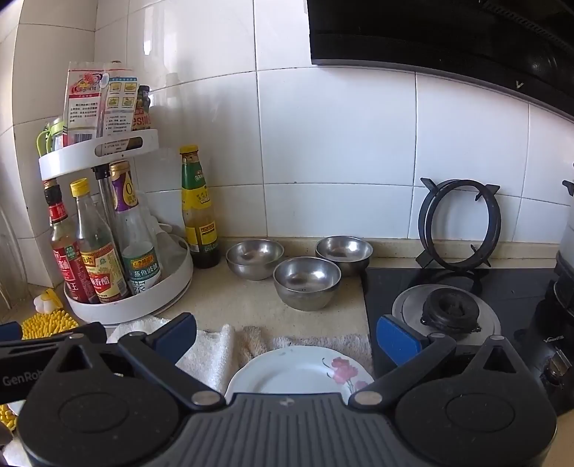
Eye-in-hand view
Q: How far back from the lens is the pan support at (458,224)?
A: 55.5 cm
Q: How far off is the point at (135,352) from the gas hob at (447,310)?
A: 43.9 cm
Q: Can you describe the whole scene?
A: A kitchen counter stands against a white tiled wall, with a white corner rack of bottles on the left and a black glass stove on the right. Three metal bowls and a white plate with a pink flower design sit in the middle, with cloths around the plate. Dark gripper parts with blue pads fill the bottom of the view.
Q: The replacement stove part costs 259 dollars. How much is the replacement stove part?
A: 259 dollars
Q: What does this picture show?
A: It shows a kitchen counter with bottles, metal bowls, a plate and a black stove, seen past a dark gripper.
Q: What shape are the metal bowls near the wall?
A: The metal bowls are round.
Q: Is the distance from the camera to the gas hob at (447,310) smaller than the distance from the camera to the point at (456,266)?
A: yes
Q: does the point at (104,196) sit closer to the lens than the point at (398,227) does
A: yes
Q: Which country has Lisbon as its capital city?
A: Lisbon is the capital of Portugal.
